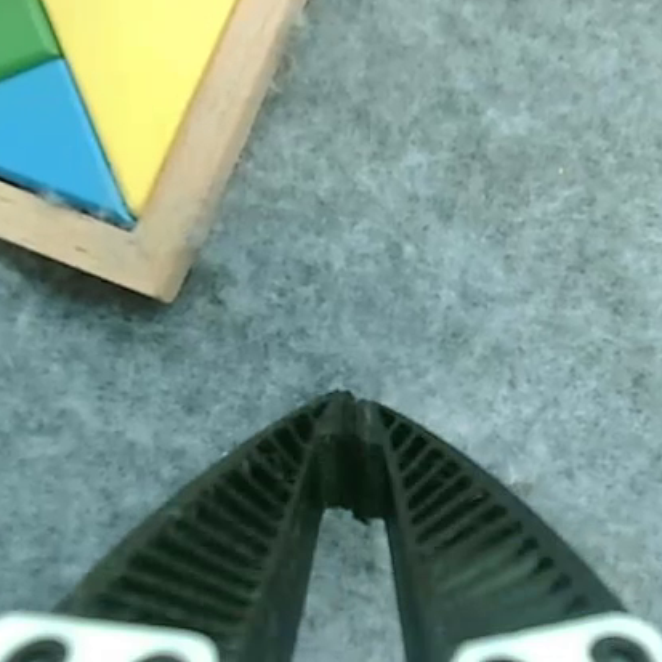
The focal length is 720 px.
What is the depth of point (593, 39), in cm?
14.8
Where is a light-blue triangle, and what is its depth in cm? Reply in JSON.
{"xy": [23, 133], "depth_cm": 13.0}
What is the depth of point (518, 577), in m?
0.085
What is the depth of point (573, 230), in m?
0.142
